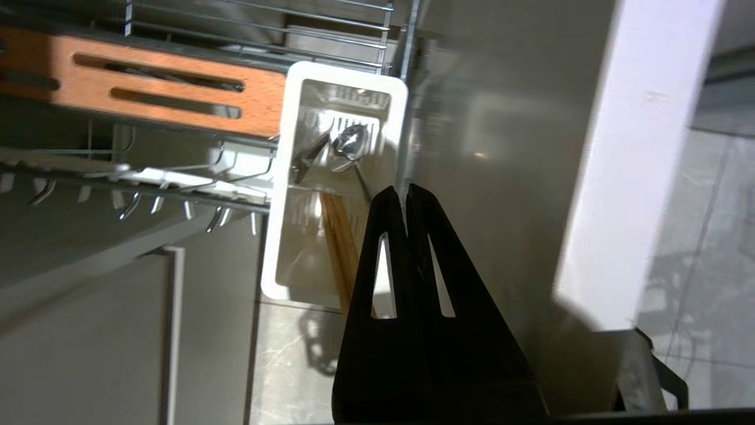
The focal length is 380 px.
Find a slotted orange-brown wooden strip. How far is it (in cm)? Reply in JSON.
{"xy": [147, 91], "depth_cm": 28.4}
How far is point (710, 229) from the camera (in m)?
0.827
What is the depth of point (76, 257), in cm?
31.3
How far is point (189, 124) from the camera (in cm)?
29.2
